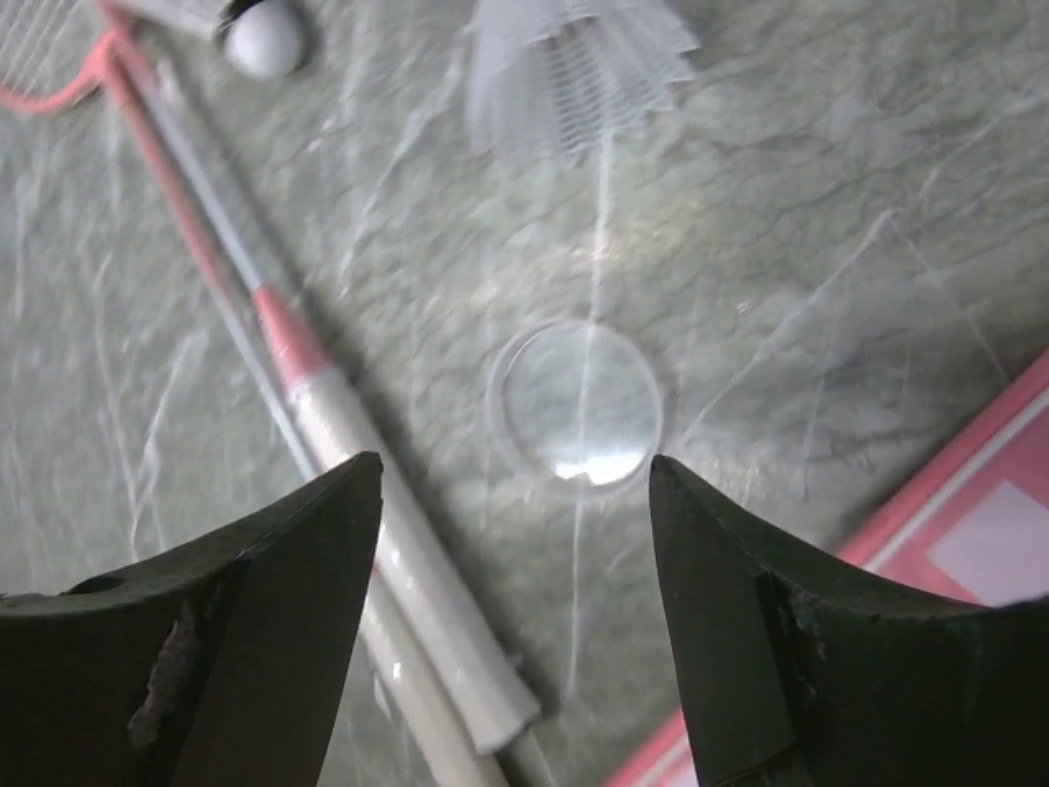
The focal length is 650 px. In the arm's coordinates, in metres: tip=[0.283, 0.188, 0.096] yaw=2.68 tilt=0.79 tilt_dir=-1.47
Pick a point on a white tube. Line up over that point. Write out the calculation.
White tube: pixel (497, 705)
Spot straight below the gripper: (637, 396)
Error right in the picture ≈ -0.043 m
Error up in the picture ≈ -0.124 m
Picture right, in the arm's axes = (cos(yaw), sin(yaw)) = (cos(2.68), sin(2.68)) = (-0.895, 0.445)
Picture up, in the arm's axes = (-sin(yaw), cos(yaw)) = (-0.445, -0.895)
Move = error right · picture right + error up · picture up = -0.043 · (-0.895, 0.445) + (-0.124) · (-0.445, -0.895) = (0.094, 0.092) m
Goal = tip + move = (0.283, 0.188) + (0.094, 0.092) = (0.377, 0.280) m
Length of the move = √(0.094² + 0.092²) = 0.132 m
Lined up before moving (within 0.02 m)? 0.132 ≥ 0.02, so no
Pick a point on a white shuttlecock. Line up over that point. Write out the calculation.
White shuttlecock: pixel (566, 72)
Spot straight below the gripper: (637, 396)
Error right in the picture ≈ -0.026 m
Error up in the picture ≈ 0.104 m
Picture right, in the arm's axes = (cos(yaw), sin(yaw)) = (cos(2.68), sin(2.68)) = (-0.895, 0.445)
Picture up, in the arm's axes = (-sin(yaw), cos(yaw)) = (-0.445, -0.895)
Move = error right · picture right + error up · picture up = -0.026 · (-0.895, 0.445) + 0.104 · (-0.445, -0.895) = (-0.023, -0.105) m
Goal = tip + move = (0.283, 0.188) + (-0.023, -0.105) = (0.260, 0.083) m
Length of the move = √((-0.023)² + (-0.105)²) = 0.107 m
Lined up before moving (within 0.02 m)? 0.107 ≥ 0.02, so no
